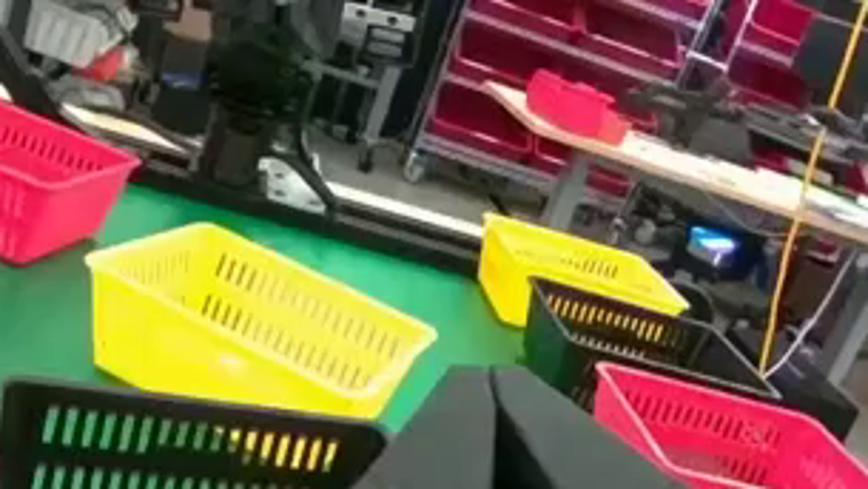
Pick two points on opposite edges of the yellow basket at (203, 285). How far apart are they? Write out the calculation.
Physical size ≈ 16.4 cm
Edges: (92, 295), (431, 342)
Apparent size = sqrt((431 - 92)^2 + (342 - 295)^2) = 342 px
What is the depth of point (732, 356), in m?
0.633
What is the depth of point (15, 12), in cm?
245.0
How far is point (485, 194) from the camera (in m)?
4.434
